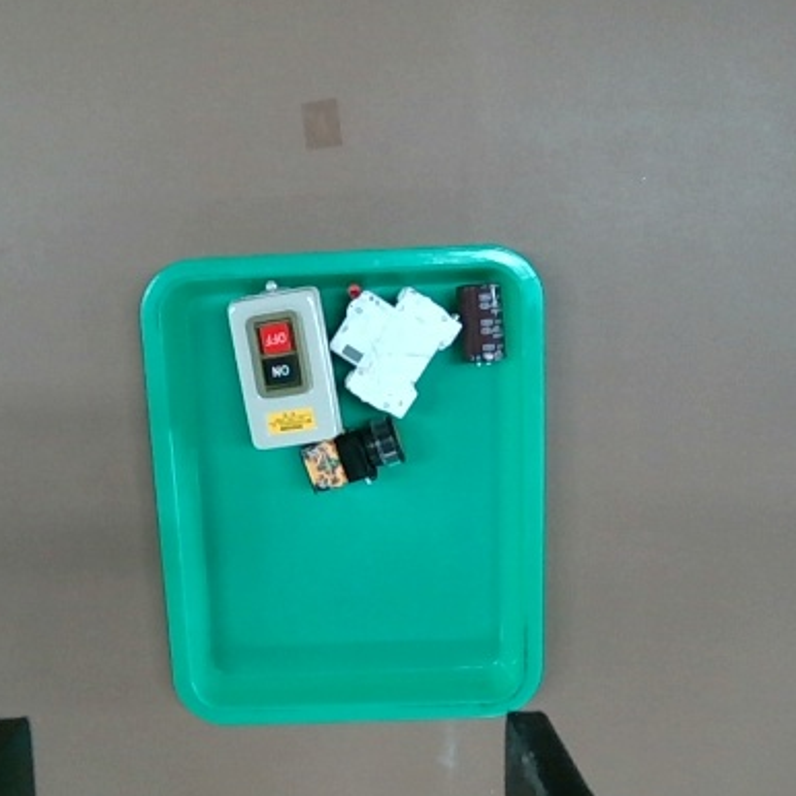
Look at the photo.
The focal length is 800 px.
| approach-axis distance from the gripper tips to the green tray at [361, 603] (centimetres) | 41.5 |
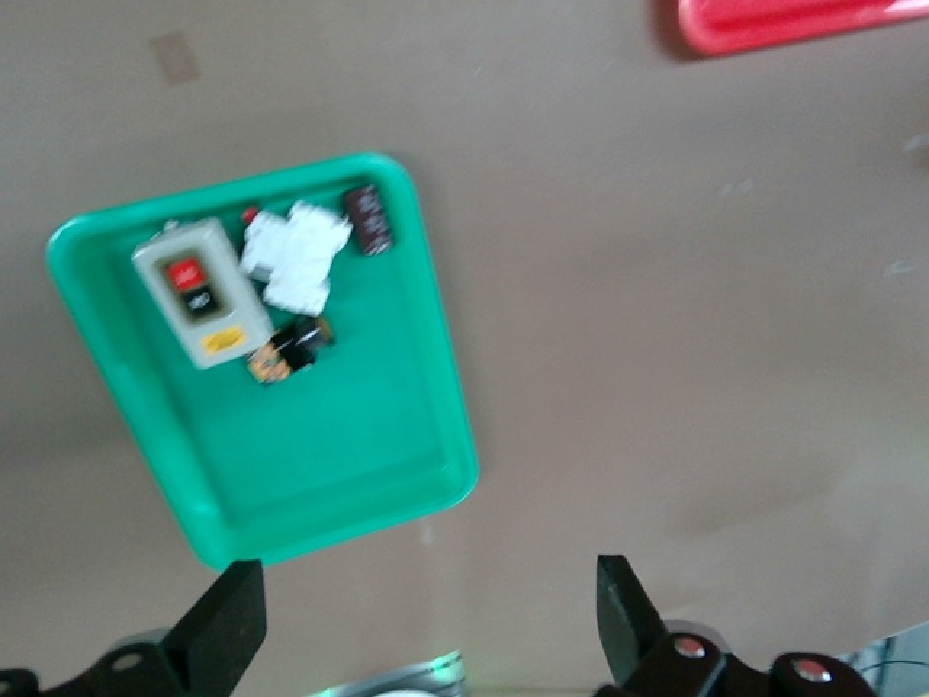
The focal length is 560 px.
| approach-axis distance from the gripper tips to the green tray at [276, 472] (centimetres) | 34.9 |
